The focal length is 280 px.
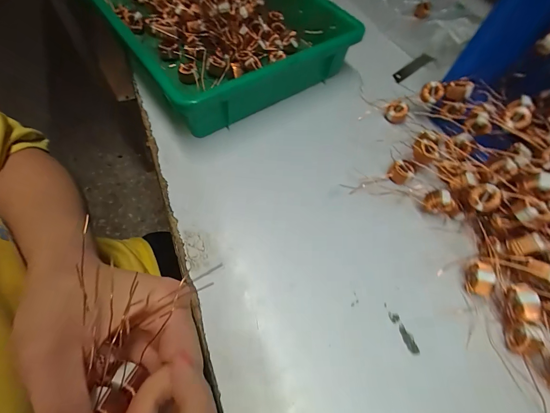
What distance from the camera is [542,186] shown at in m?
0.220

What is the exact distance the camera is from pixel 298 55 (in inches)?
11.46

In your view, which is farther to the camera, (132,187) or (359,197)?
(132,187)

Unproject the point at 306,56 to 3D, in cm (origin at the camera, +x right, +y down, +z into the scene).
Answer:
(3.3, -15.7, 29.4)

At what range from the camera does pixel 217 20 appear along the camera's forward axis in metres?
0.325

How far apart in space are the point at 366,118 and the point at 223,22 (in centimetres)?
20.3

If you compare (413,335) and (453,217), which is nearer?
(413,335)

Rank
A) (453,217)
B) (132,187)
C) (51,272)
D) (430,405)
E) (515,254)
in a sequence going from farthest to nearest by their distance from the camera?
(132,187)
(453,217)
(515,254)
(430,405)
(51,272)

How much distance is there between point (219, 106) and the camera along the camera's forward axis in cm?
27.2

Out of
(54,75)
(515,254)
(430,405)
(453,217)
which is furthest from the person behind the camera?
(54,75)

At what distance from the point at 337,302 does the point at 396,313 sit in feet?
0.161

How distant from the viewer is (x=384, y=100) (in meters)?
0.341

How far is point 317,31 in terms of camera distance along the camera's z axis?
1.127ft

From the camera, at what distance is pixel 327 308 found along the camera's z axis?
0.233m

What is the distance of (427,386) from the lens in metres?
0.208

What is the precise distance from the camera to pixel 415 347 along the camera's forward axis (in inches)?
8.67

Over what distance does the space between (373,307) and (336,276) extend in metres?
0.038

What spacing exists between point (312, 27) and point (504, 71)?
0.223m

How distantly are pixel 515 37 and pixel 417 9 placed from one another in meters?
0.218

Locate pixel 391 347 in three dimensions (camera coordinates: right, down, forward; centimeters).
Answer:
(9.2, 11.1, 22.0)

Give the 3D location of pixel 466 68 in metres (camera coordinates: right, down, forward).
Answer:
(0.209, -0.151, 0.305)

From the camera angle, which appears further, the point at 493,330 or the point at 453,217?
the point at 453,217

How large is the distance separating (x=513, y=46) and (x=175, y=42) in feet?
1.240
